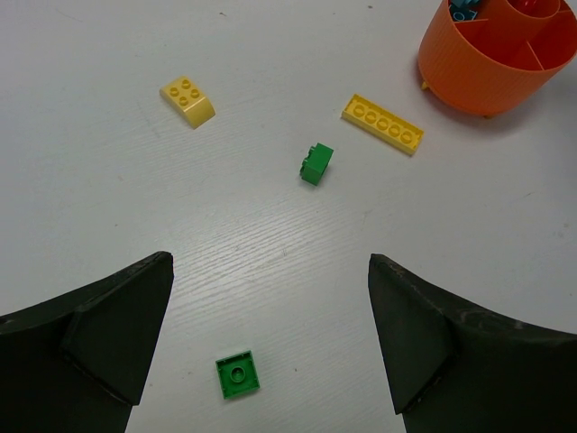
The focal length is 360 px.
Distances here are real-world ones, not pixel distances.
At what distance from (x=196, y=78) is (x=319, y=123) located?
0.16 m

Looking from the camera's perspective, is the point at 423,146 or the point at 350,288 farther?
the point at 423,146

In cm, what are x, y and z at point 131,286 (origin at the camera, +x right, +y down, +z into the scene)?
(-4.7, 2.1, 11.0)

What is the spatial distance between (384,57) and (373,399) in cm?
40.7

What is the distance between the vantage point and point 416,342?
96mm

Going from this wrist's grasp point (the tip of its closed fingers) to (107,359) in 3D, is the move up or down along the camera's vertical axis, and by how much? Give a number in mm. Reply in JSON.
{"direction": "down", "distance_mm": 21}

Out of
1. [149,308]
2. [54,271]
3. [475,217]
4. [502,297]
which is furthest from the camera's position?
[475,217]

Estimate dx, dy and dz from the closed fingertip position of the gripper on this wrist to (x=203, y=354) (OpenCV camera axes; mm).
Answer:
(-67, 106, 175)

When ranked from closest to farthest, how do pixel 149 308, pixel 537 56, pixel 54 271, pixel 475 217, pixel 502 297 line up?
pixel 149 308 < pixel 54 271 < pixel 502 297 < pixel 475 217 < pixel 537 56

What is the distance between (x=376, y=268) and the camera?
136mm

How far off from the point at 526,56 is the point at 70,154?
0.49 metres

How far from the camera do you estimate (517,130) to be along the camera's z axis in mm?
445

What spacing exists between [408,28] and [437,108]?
133 mm

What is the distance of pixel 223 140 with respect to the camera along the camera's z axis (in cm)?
39.9

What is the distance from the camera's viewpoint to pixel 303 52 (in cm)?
45.3

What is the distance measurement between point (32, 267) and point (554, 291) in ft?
1.75

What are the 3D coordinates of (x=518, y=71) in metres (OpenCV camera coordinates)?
(0.238, -0.149, 0.352)

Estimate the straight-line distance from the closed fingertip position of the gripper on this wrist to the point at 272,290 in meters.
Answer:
0.21

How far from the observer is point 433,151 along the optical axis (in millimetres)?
421

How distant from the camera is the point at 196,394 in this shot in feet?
1.02

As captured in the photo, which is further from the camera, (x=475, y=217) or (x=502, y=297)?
(x=475, y=217)

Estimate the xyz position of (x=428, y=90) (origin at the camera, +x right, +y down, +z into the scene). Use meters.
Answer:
(0.189, -0.166, 0.452)

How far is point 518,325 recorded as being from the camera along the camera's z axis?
7.7 centimetres

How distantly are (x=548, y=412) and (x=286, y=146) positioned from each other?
14.60 inches

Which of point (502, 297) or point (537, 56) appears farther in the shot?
point (537, 56)

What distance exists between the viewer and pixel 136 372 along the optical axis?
114mm

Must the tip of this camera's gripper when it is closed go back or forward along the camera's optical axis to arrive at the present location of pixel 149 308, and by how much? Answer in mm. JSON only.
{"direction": "back", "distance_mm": 25}
